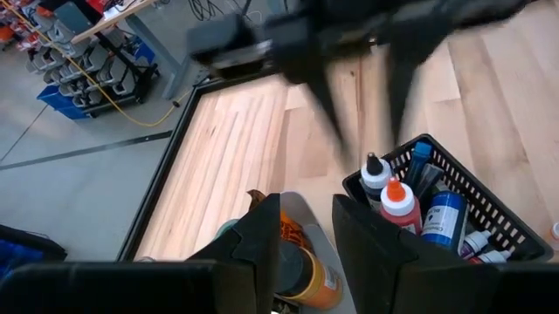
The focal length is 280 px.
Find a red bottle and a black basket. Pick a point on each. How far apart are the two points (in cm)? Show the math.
Red bottle: at (400, 210), depth ≈ 24.3 cm
Black basket: at (492, 217), depth ≈ 26.6 cm
Gap in the image plane ≈ 9.8 cm
Depth gap = 26.6 − 24.3 = 2.3 cm
Total distance = √(gap in the image plane² + depth gap²) = √(9.8² + 2.3²) = 10.1 cm
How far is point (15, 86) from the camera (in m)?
4.74
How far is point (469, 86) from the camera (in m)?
0.39
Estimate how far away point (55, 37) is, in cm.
227.1
